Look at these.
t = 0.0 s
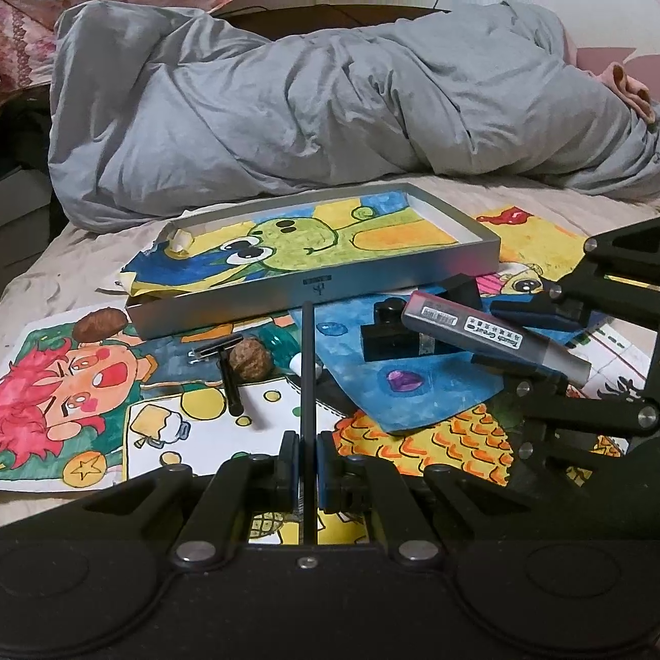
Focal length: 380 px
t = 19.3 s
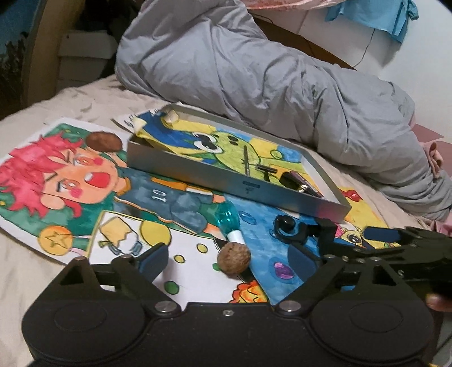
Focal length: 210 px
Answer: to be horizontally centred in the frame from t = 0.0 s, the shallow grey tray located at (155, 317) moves right.
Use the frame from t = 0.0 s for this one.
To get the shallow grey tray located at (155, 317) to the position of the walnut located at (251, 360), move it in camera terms 94 millimetres right, 35 millimetres down and 58 millimetres back.
